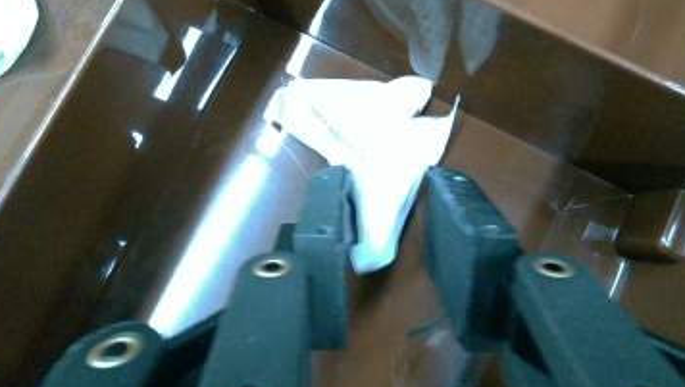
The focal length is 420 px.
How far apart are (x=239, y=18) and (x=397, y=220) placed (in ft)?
0.220

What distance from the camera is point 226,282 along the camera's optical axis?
0.367 ft

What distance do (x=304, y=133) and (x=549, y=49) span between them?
0.063 metres

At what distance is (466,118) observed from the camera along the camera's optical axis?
0.373 feet

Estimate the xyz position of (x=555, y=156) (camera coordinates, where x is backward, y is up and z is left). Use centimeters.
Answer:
(-11.2, 1.0, -5.8)

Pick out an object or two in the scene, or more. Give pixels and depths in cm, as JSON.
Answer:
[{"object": "brown tray", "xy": [76, 112], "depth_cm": 7.3}]

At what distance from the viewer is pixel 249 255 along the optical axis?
11.2 centimetres

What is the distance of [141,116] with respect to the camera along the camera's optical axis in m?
0.091

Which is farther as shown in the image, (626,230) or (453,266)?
(626,230)

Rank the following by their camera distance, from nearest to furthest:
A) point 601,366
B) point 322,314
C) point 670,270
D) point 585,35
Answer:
point 601,366, point 322,314, point 670,270, point 585,35

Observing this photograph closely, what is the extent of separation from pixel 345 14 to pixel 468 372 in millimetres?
94

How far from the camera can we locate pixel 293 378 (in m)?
0.047

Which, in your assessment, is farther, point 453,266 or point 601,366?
point 453,266

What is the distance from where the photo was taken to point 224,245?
0.113 metres

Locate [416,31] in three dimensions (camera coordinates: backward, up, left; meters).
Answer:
(-0.088, 0.035, -0.016)

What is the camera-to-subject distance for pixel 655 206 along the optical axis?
0.100 meters

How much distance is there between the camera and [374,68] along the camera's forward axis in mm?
115

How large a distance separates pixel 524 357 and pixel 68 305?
10.0 cm
